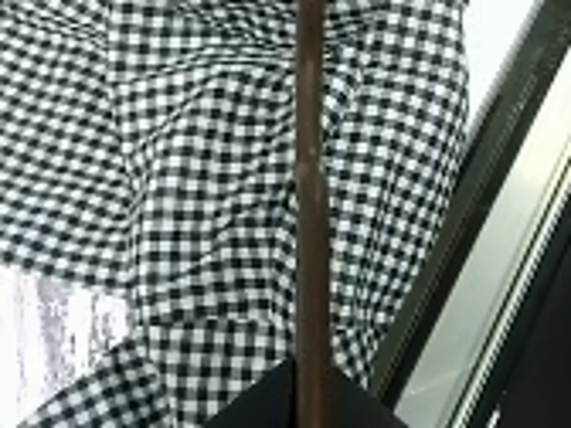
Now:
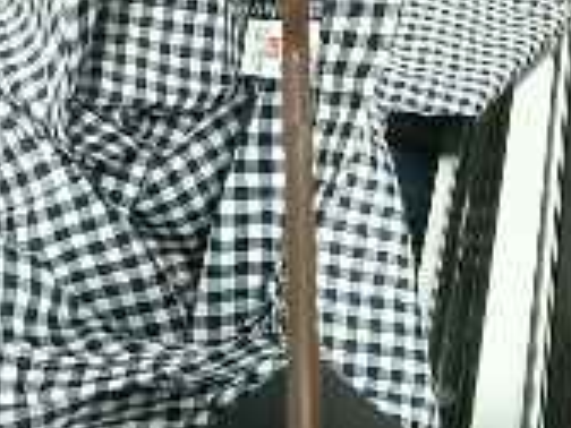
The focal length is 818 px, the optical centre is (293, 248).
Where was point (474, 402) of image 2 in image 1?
[542, 93]
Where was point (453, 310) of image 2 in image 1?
[546, 27]
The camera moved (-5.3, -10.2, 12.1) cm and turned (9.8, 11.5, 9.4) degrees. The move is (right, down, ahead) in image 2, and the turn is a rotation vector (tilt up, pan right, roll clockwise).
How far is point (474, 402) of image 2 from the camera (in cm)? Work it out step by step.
Match in image 1: (542, 93)
Lens distortion: small
Without the rotation = (542, 93) rotated by (-9.8, -11.5, -9.4) degrees = (352, 214)
Parallax in y = 214 − 402 = -188 px
Pixels from centre = 214 − 248 = -34 px
Depth = (focal length × move down − pixels from centre × move ahead) ÷ parallax = (818 × (-10.2) − (-34) × 12.1) ÷ (-188) = (-8343.6 − (-411.4)) ÷ (-188) = -7932.2 ÷ (-188) = 42.2 cm
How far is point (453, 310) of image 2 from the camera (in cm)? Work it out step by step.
Match in image 1: (546, 27)
Lens distortion: small
Without the rotation = (546, 27) rotated by (-9.8, -11.5, -9.4) degrees = (344, 154)
Parallax in y = 154 − 310 = -156 px
Pixels from centre = 154 − 248 = -94 px
Depth = (focal length × move down − pixels from centre × move ahead) ÷ parallax = (818 × (-10.2) − (-94) × 12.1) ÷ (-156) = (-8343.6 − (-1137.4)) ÷ (-156) = -7206.2 ÷ (-156) = 46.2 cm
